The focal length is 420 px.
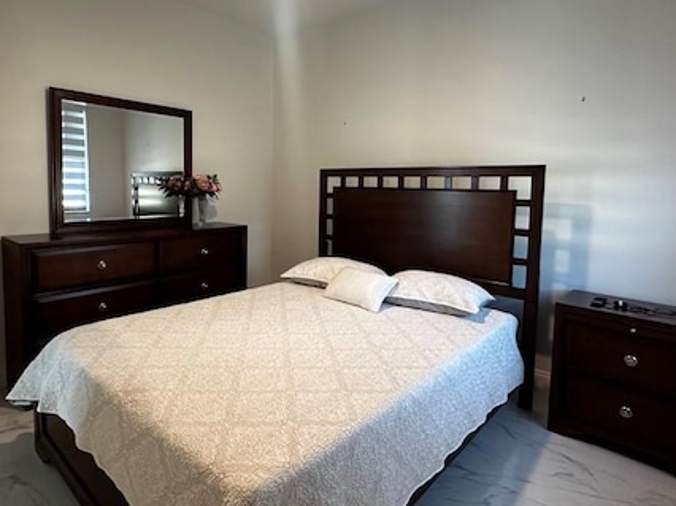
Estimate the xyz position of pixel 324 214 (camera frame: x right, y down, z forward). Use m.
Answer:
(-0.13, -0.33, 3.53)

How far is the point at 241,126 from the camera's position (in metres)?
3.91

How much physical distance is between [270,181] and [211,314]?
230 centimetres

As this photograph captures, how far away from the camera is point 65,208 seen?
9.15 ft

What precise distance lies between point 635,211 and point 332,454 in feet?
7.52

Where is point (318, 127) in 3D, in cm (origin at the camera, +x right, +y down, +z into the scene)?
(-20, -119, 388)

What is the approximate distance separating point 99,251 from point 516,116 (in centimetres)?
289

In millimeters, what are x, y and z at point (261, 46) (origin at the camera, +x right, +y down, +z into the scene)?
(-773, -2039, 3960)

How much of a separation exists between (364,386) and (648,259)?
1.96 m

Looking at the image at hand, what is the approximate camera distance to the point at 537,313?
2668 mm

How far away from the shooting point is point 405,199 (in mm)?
3043

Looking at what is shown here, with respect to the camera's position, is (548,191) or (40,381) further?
(548,191)

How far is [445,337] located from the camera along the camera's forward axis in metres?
2.11

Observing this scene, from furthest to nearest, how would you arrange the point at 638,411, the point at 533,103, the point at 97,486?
the point at 533,103, the point at 638,411, the point at 97,486

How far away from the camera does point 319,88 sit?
12.5 feet

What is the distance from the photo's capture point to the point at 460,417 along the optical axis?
181 centimetres

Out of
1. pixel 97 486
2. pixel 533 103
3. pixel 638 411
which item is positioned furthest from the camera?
pixel 533 103

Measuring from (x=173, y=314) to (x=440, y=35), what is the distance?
2670 mm

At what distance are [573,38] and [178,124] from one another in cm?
288

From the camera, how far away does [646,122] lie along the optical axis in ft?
8.04

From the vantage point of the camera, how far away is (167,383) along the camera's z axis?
4.90ft

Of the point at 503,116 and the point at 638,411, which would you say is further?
the point at 503,116
